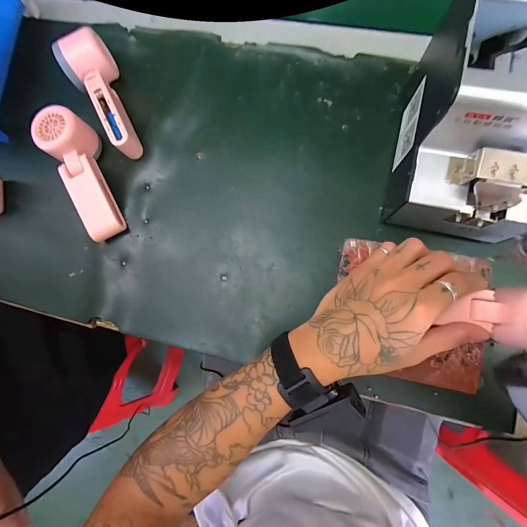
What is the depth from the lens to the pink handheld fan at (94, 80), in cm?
37.0
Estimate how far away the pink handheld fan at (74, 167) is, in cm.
36.1
